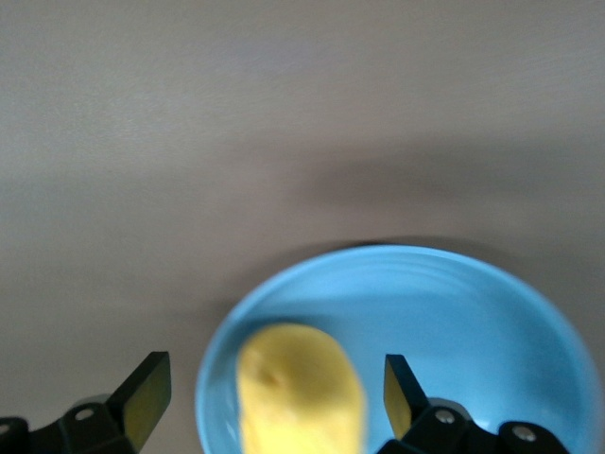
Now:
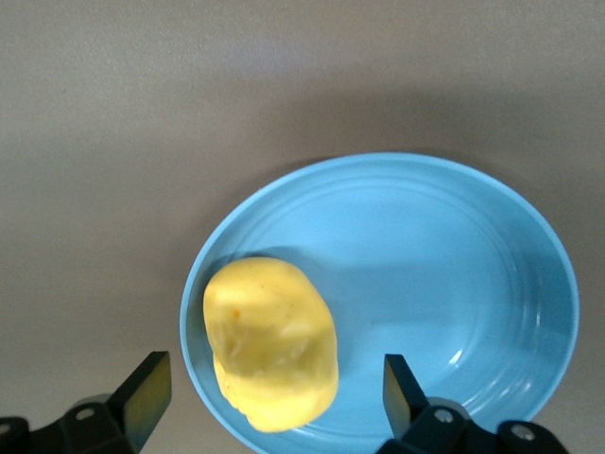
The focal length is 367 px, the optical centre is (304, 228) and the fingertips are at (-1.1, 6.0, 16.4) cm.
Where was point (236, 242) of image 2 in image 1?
[265, 311]
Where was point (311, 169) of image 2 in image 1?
[334, 257]
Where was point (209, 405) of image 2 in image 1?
out of view
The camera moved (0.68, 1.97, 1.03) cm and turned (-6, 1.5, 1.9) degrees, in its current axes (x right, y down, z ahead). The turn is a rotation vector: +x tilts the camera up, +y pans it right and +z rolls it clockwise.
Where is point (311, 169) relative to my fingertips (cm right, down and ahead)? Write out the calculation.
Same point in image 1: (334, 257)
Lens distortion: small
Without the rotation = (334, 257) rotated by (6, -1.5, -1.9) degrees = (325, 218)
Disparity in y = 218 - 169 = 49 px
Pixels from centre = 218 - 228 = -10 px
Depth = (focal length × move down - pixels from centre × move ahead) / disparity = (367 × 1.97 - (-10) × 1.03) / 49 = (722.99 - (-10.3)) / 49 = 733.29 / 49 = 15.0 cm
Right of the camera = (x - centre x) × depth / focal length = (311 - 304) × 15.0 / 367 = 0.3 cm
Down from the camera = (y - centre y) × depth / focal length = (169 - 228) × 15.0 / 367 = -2.4 cm
Offset = (right, down, depth) - fingertips = (0.3, -2.4, 15.0) - (-1.1, 6.0, 16.4) = (1.4, -8.4, -1.4) cm
Between the fingers? no
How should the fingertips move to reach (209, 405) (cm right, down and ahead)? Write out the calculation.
Same point in image 1: out of view, so can't triangulate
Depth ≈ 20.2 cm
Right of the camera = (x - centre x) × depth / focal length = (209 - 304) × 20.2 / 367 = -5.2 cm
Down from the camera = (y - centre y) × depth / focal length = (405 - 228) × 20.2 / 367 = 9.7 cm
Offset = (right, down, depth) - fingertips = (-5.2, 9.7, 20.2) - (-1.1, 6.0, 16.4) = (-4.1, 3.7, 3.8) cm
Between the fingers? no
